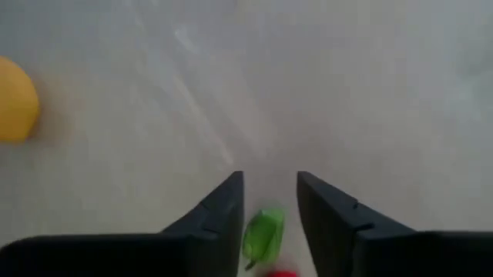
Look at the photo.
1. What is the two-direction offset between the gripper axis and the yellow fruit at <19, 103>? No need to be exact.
Left 19 centimetres and up 1 centimetre.
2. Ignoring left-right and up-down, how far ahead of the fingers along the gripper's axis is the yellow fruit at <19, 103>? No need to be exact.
9 centimetres.
